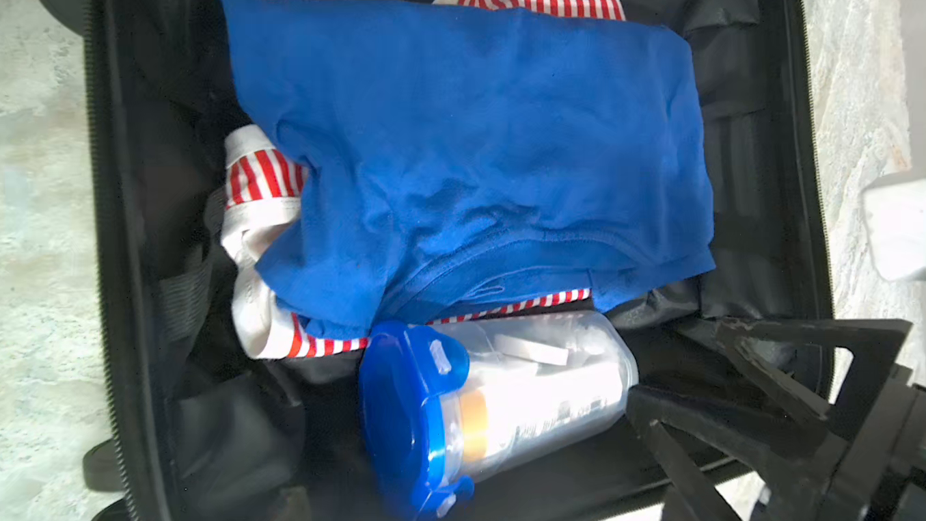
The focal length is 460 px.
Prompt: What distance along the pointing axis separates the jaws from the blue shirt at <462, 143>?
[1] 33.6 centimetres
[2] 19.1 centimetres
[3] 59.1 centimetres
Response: 2

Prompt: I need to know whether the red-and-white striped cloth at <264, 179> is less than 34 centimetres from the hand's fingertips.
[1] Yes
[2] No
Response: 1

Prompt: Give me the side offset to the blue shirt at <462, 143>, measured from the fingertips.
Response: 1.1 centimetres to the left

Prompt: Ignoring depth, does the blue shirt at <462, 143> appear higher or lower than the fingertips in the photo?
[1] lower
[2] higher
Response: 2

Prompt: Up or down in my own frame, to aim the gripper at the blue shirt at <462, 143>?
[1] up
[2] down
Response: 1

